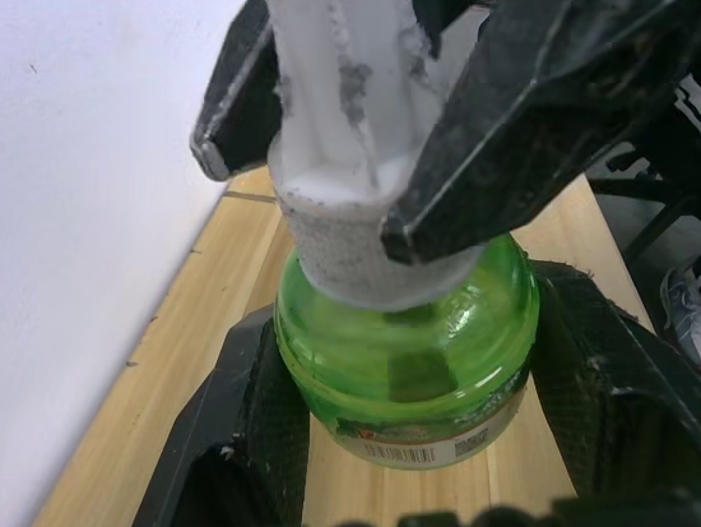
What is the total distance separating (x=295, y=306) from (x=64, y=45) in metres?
0.198

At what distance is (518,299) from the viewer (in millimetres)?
71

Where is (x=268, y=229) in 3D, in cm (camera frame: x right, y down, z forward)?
(-5.3, -2.2, 32.9)

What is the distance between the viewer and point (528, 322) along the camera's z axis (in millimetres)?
72

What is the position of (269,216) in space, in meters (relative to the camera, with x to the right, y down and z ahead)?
(-0.054, -0.032, 0.341)

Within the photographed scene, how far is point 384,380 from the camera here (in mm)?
67

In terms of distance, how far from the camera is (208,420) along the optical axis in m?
0.064

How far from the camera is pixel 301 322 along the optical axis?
7.1 centimetres

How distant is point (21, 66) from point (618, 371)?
0.217 m

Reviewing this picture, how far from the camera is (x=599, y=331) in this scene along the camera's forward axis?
65mm

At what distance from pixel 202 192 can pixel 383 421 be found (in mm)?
306

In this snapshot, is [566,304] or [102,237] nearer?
[566,304]

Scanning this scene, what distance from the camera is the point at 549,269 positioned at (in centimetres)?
8.0

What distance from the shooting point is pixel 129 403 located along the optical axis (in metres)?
0.226

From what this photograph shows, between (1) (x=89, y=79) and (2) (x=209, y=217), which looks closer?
(1) (x=89, y=79)

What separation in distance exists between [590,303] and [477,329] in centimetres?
1.8

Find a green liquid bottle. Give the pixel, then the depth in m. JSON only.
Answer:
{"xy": [405, 342], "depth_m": 0.066}

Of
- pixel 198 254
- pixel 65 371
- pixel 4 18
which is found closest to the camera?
pixel 4 18
